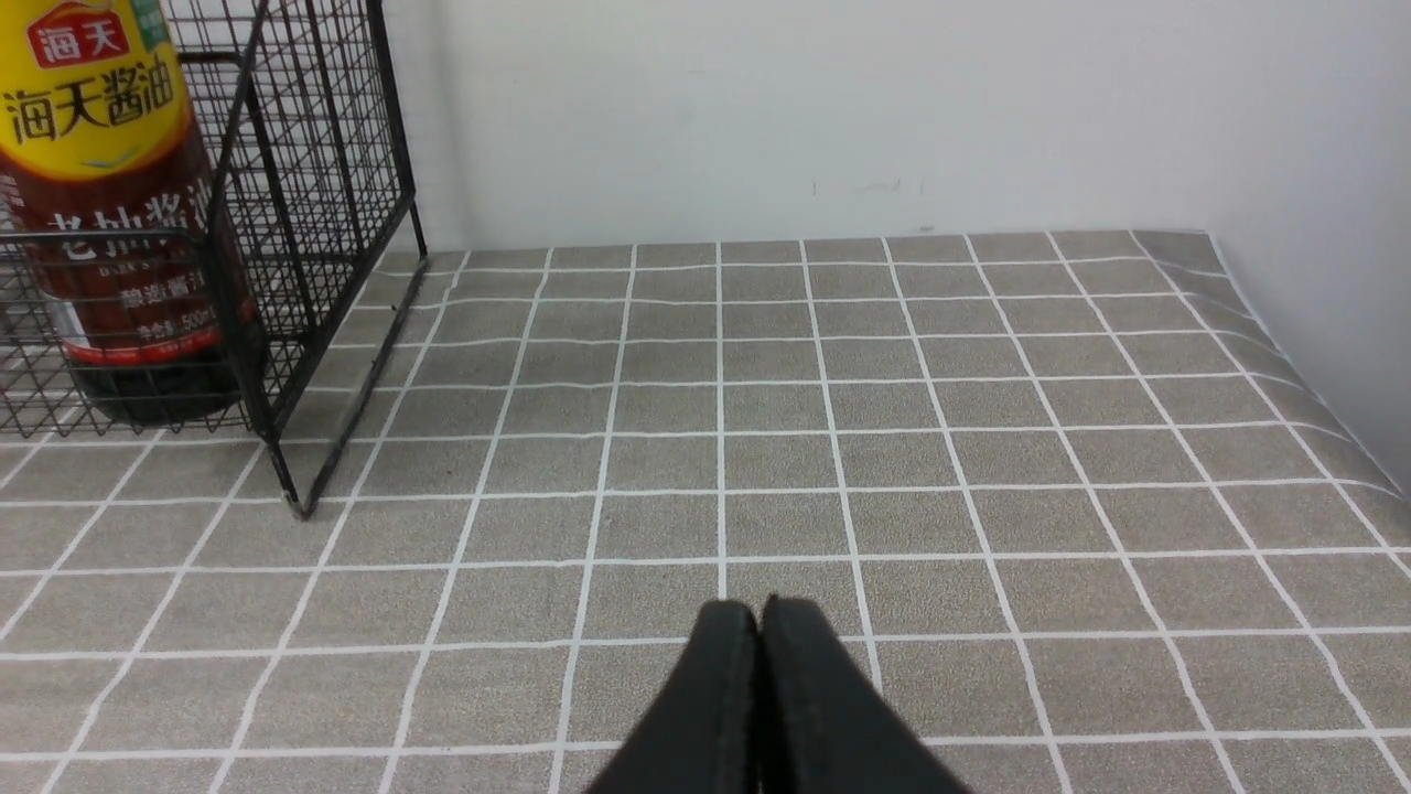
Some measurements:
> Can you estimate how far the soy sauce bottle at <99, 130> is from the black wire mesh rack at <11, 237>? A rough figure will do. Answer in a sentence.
The estimated distance from the soy sauce bottle at <99, 130> to the black wire mesh rack at <11, 237> is 4cm.
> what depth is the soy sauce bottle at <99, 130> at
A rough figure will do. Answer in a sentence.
From the look of it, the soy sauce bottle at <99, 130> is 30cm from the camera.
